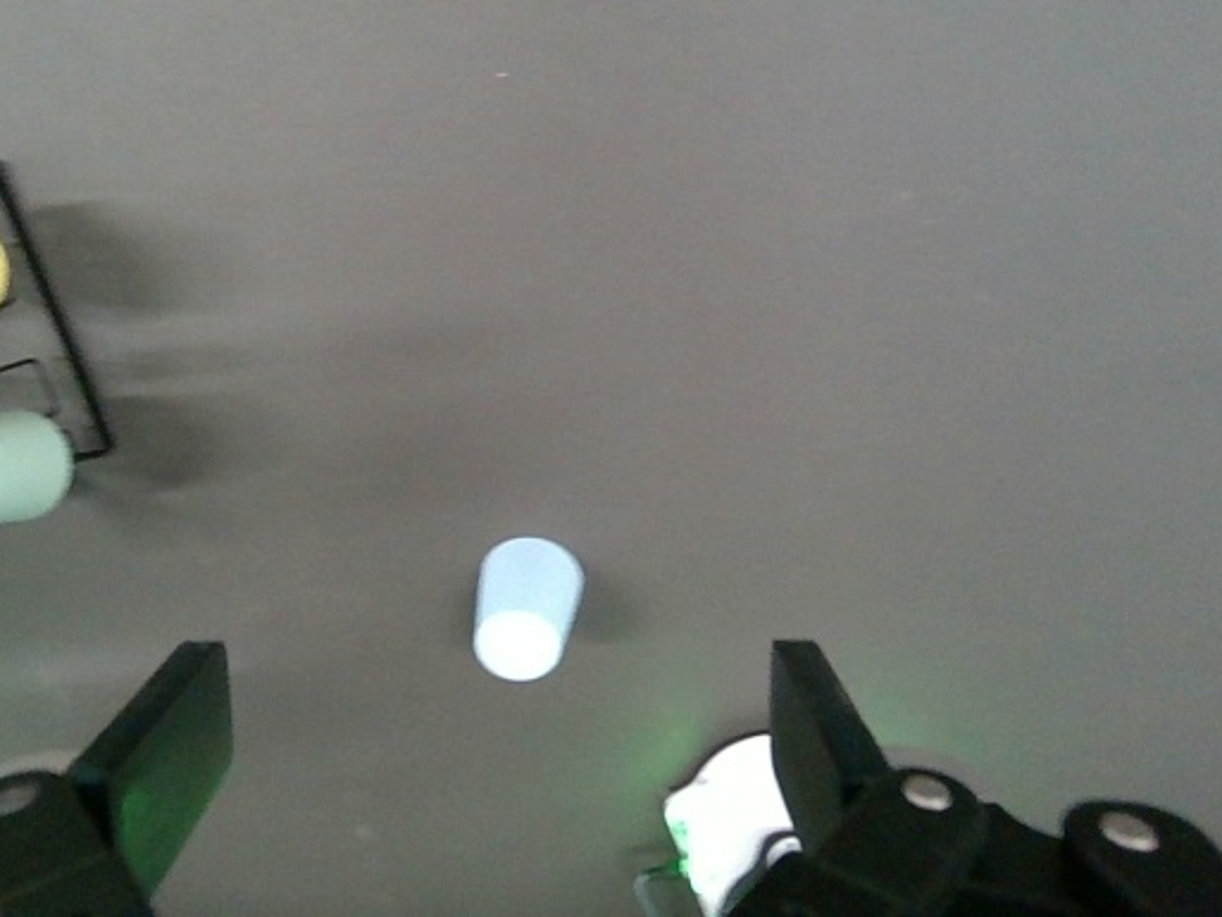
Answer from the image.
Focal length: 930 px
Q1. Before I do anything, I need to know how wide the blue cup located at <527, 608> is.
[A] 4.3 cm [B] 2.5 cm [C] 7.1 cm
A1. C

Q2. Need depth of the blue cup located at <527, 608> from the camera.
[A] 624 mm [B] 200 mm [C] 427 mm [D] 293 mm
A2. A

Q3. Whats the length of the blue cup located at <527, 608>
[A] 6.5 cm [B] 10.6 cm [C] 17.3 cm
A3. B

